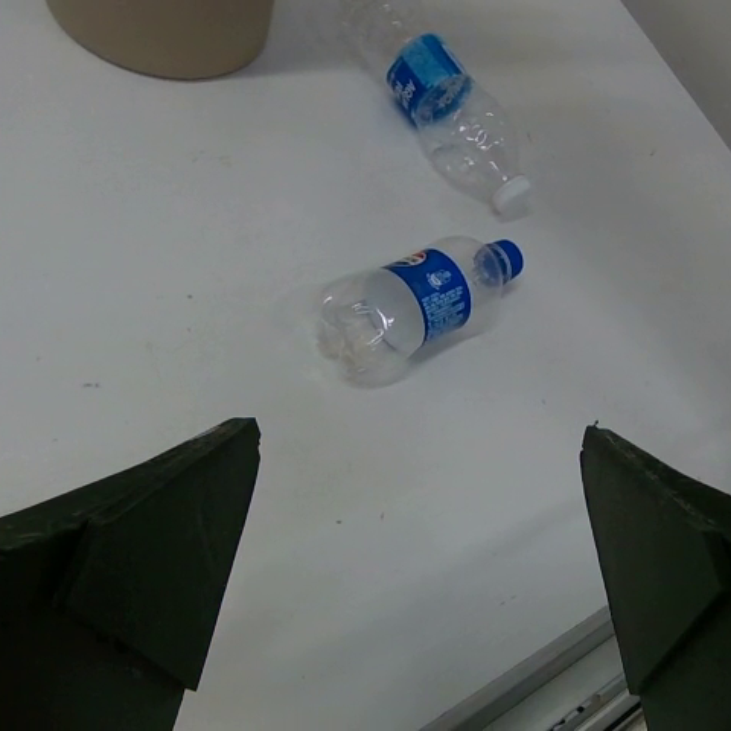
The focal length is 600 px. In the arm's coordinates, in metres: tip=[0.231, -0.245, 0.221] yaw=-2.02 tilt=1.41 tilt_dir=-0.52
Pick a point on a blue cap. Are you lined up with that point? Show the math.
Blue cap: at (509, 255)
Where the gripper would land if it went straight down: (285, 579)
Offset right in the image ≈ 0.123 m
Offset up in the image ≈ 0.225 m
Image right, in the arm's axes = (cos(yaw), sin(yaw)) = (cos(-2.02), sin(-2.02)) = (-0.434, -0.901)
Image up, in the arm's axes = (-sin(yaw), cos(yaw)) = (0.901, -0.434)
Move = offset right · image right + offset up · image up = 0.123 · (-0.434, -0.901) + 0.225 · (0.901, -0.434) = (0.149, -0.208) m
Target = tip + move = (0.231, -0.245) + (0.149, -0.208) = (0.380, -0.453) m
Length of the move = √(0.149² + (-0.208)²) = 0.256 m
Lined up (within 0.02 m)? 0.256 ≥ 0.02, so no
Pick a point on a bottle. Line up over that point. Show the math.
Bottle: at (468, 140)
Where the gripper would land if it went straight down: (285, 579)
Offset right in the image ≈ 0.094 m
Offset up in the image ≈ 0.336 m
Image right, in the arm's axes = (cos(yaw), sin(yaw)) = (cos(-2.02), sin(-2.02)) = (-0.434, -0.901)
Image up, in the arm's axes = (-sin(yaw), cos(yaw)) = (0.901, -0.434)
Move = offset right · image right + offset up · image up = 0.094 · (-0.434, -0.901) + 0.336 · (0.901, -0.434) = (0.262, -0.231) m
Target = tip + move = (0.231, -0.245) + (0.262, -0.231) = (0.493, -0.476) m
Length of the move = √(0.262² + (-0.231)²) = 0.349 m
Lined up before the move (within 0.02 m)? 0.349 ≥ 0.02, so no
